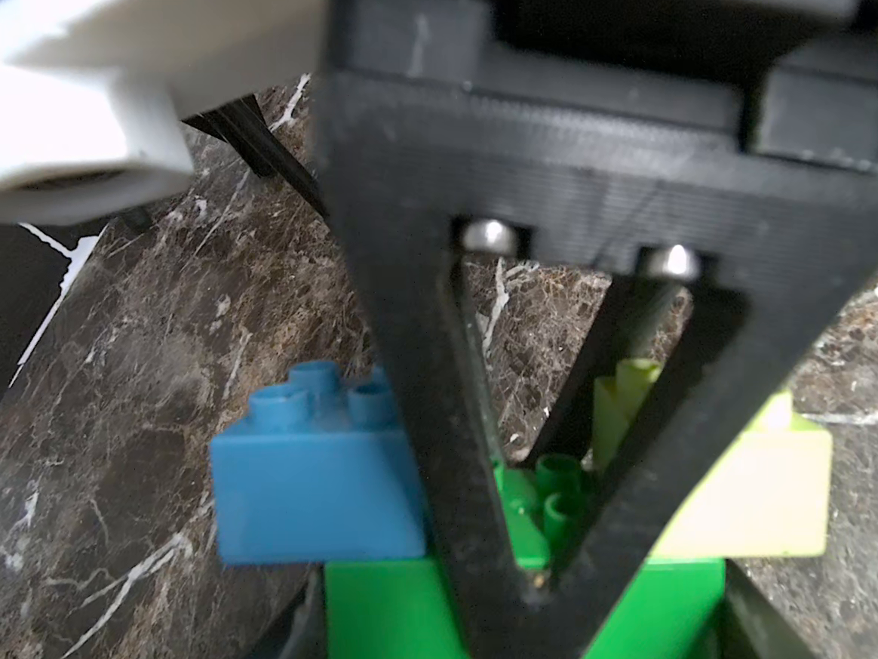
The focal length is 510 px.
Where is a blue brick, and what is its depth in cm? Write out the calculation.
Position in the image: (317, 481)
Edge pixels: (311, 363), (322, 561)
Span in the image = sqrt((322 - 311)^2 + (561 - 363)^2) = 198 px
Physical span: about 3.1 cm
Depth = focal length * physical span / span in the image = 510 * 3.1 / 198 = 8.0 cm
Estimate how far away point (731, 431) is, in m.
0.065
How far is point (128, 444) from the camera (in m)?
0.321
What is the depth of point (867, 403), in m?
0.218
